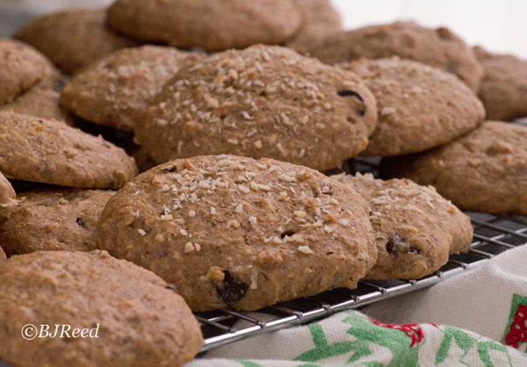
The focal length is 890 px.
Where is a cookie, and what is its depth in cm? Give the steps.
Position in the image: (240, 229)
Edges: (100, 219), (374, 245)
Size in pixels = sqrt((374 - 100)^2 + (245 - 219)^2) = 275 px
Actual size ≈ 7.4 cm
Depth = focal length * actual size / size in pixels = 890 * 7.4 / 275 = 23.9 cm
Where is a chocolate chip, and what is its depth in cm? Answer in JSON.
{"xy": [232, 289], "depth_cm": 22.8}
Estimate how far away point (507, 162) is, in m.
0.31
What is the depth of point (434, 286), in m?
0.26
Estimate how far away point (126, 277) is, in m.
0.22
